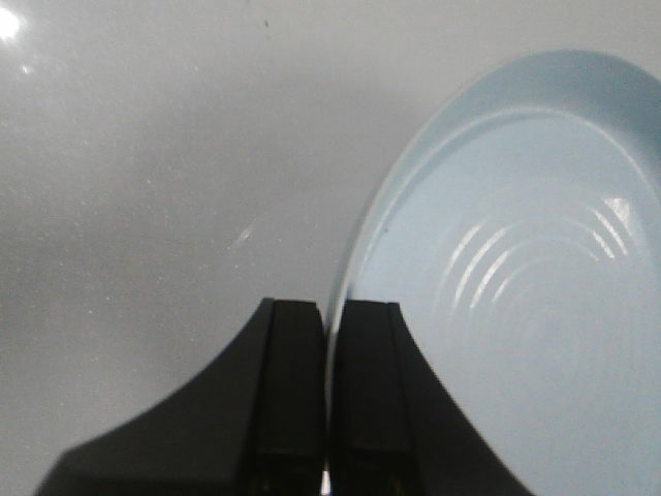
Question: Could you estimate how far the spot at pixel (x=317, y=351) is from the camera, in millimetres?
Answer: It's roughly 96 millimetres from the lens.

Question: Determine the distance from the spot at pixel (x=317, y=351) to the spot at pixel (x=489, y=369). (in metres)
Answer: Looks like 0.080 metres.

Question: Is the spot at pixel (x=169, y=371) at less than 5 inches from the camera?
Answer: No.

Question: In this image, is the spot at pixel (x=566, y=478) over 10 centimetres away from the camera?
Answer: Yes.

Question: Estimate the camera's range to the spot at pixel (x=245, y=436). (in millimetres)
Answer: Looks like 70 millimetres.

